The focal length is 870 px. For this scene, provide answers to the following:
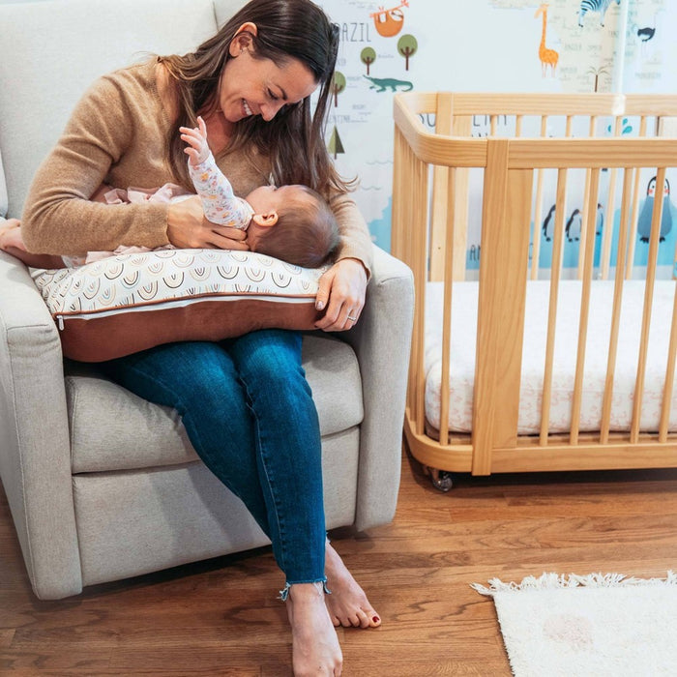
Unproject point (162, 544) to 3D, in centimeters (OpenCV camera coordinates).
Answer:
(-32, 37, 156)

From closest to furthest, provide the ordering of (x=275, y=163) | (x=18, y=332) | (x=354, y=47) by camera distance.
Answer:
(x=18, y=332) < (x=275, y=163) < (x=354, y=47)

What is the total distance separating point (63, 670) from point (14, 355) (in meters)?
0.53

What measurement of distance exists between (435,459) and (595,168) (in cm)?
71

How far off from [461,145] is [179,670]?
1.07 meters

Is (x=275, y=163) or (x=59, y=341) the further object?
(x=275, y=163)

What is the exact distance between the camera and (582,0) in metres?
2.52

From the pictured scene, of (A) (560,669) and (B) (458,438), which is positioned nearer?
(A) (560,669)

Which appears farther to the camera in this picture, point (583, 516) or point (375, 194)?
point (375, 194)

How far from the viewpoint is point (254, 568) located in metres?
1.70

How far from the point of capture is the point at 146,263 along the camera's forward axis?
55.6 inches

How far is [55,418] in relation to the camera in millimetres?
1392

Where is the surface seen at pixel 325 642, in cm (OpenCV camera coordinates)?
(-2, 48, 136)

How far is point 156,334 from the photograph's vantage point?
143cm

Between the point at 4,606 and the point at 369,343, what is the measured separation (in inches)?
32.6

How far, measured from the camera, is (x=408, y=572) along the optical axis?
1682 millimetres

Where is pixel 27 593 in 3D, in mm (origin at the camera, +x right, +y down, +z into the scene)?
(-584, 479, 1630)

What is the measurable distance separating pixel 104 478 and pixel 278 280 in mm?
447

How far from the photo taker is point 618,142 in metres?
1.69

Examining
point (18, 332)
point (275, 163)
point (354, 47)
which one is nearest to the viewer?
point (18, 332)

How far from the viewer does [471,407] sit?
6.24ft

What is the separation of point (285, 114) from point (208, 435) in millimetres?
652

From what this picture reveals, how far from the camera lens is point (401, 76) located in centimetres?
254
